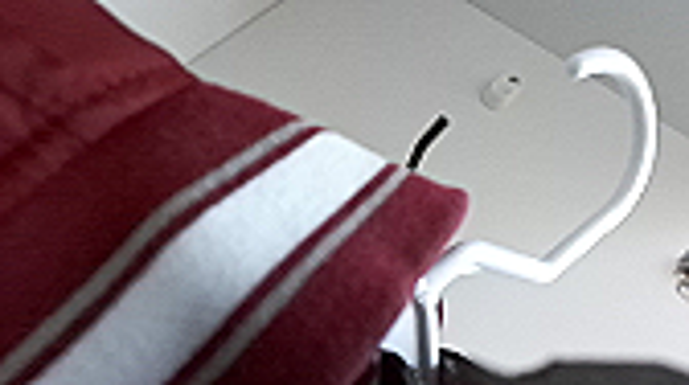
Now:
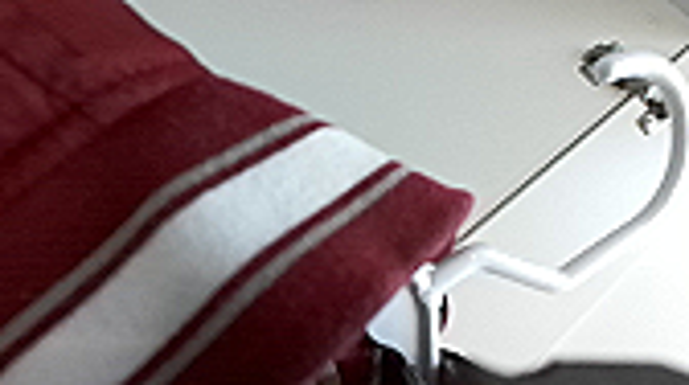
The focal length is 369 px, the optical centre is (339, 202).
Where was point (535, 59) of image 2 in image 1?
[477, 149]
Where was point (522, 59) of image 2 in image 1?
[465, 151]
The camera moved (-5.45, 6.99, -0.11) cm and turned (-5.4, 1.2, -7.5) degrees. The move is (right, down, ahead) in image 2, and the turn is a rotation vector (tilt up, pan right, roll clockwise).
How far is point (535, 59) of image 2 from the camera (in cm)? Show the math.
Same point in image 1: (477, 149)
Lens distortion: small
Without the rotation = (477, 149) rotated by (5.4, -1.2, 7.5) degrees = (478, 132)
Shift in y = 132 - 59 = 73 px
Pixels from centre = 132 - 202 = -70 px
Depth = (focal length * move down - pixels from centre * move ahead) / shift = (369 * 6.99 - (-70) * (-0.11)) / 73 = (2579.31 - 7.7) / 73 = 2571.61 / 73 = 35.2 cm
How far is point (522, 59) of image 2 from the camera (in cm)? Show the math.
Same point in image 1: (465, 151)
Lens distortion: small
Without the rotation = (465, 151) rotated by (5.4, -1.2, 7.5) degrees = (466, 132)
Shift in y = 132 - 59 = 73 px
Pixels from centre = 132 - 202 = -70 px
Depth = (focal length * move down - pixels from centre * move ahead) / shift = (369 * 6.99 - (-70) * (-0.11)) / 73 = (2579.31 - 7.7) / 73 = 2571.61 / 73 = 35.2 cm
